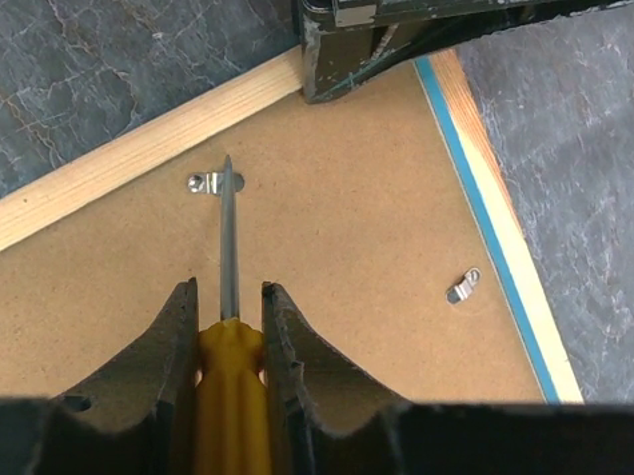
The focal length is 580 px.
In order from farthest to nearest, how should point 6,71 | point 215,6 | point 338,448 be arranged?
1. point 215,6
2. point 6,71
3. point 338,448

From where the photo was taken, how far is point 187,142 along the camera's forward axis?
0.206 m

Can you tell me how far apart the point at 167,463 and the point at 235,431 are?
0.136ft

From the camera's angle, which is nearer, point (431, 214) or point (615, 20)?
point (431, 214)

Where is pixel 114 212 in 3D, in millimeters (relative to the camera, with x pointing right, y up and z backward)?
(-73, 9, -200)

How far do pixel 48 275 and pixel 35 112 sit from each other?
0.057 metres

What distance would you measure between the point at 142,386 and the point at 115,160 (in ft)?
0.436

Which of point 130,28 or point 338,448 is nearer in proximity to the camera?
point 338,448

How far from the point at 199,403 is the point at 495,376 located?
22.3cm

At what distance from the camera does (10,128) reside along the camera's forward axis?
7.32 inches

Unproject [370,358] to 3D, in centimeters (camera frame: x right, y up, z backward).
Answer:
(2.2, -5.2, -25.5)

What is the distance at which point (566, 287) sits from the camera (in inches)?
12.92

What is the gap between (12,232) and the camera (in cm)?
17.6

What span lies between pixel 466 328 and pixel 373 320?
0.177 feet

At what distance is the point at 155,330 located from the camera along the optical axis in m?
0.105

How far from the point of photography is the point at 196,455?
0.092 m

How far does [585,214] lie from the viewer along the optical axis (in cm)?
33.2

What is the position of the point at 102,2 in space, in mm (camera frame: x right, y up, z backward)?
(-77, 85, -198)

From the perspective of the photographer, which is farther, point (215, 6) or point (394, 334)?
point (394, 334)

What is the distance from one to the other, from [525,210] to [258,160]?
153 mm

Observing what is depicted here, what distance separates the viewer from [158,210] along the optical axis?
0.681 ft

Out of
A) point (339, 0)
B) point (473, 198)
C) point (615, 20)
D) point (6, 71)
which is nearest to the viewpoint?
point (339, 0)

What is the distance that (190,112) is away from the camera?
0.206 metres
